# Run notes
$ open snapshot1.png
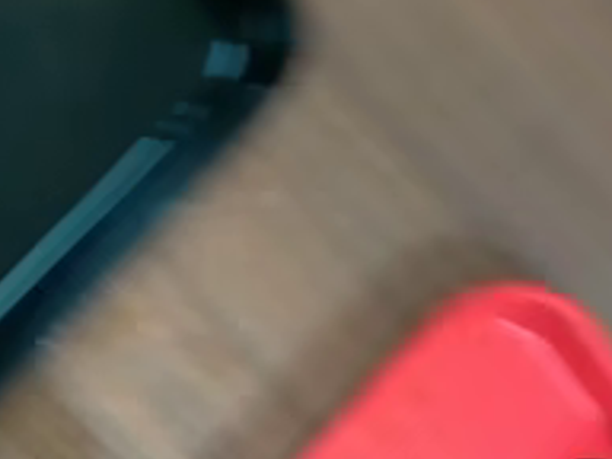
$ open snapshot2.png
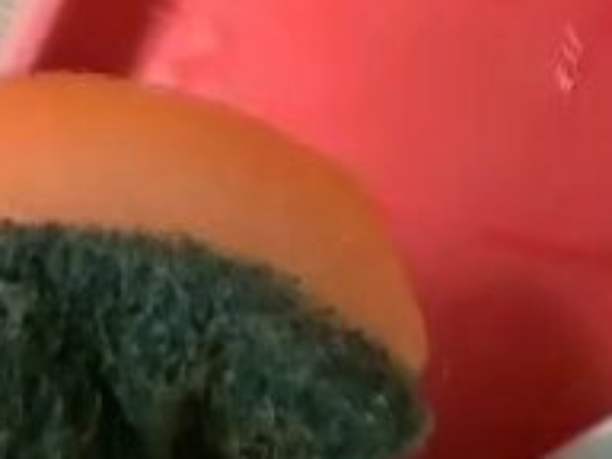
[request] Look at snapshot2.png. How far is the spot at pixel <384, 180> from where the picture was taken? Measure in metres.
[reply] Its depth is about 0.149 m.
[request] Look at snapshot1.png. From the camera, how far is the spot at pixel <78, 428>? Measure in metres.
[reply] Estimated at 0.329 m.
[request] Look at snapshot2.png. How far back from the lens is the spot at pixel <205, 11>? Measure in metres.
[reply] About 0.155 m.
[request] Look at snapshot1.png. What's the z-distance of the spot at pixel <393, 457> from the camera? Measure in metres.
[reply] Roughly 0.387 m.
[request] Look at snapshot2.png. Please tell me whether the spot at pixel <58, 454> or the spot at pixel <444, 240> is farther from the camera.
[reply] the spot at pixel <444, 240>
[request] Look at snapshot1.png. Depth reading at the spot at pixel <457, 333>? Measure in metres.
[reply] Somewhere near 0.397 m.
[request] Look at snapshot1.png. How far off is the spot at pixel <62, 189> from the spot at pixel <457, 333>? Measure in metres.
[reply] It comes to 0.157 m.
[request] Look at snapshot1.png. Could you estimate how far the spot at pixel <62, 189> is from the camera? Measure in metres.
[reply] Depth: 0.316 m.
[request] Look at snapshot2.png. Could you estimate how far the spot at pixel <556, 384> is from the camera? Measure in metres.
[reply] I'd say 0.144 m.
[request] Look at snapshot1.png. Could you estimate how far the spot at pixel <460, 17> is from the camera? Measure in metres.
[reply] Its depth is about 0.390 m.
